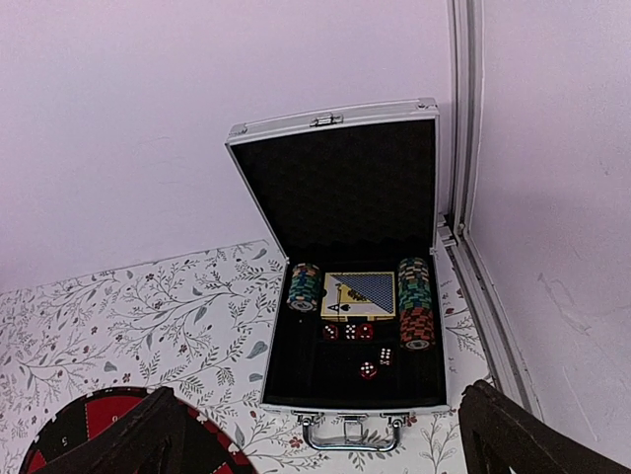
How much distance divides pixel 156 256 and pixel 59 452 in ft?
1.276

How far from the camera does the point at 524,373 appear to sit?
0.350 metres

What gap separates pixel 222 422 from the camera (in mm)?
353

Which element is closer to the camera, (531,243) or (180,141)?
(531,243)

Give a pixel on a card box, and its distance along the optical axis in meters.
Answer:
[359, 294], 0.408 meters

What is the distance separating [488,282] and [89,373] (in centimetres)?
64.7

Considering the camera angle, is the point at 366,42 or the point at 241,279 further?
the point at 241,279

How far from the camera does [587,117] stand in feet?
0.605

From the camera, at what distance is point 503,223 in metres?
0.387

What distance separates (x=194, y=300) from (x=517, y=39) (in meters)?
0.539

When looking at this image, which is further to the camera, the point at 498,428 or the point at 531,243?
the point at 531,243

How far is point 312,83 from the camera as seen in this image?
372mm

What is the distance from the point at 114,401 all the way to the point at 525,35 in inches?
26.04

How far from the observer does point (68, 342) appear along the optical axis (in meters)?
0.483

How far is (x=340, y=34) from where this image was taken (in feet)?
1.083

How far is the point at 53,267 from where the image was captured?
57.5 cm

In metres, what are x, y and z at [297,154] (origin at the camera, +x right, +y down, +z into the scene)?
(-0.019, -0.079, 0.324)

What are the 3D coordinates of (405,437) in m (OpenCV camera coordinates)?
(0.093, 0.213, 0.302)
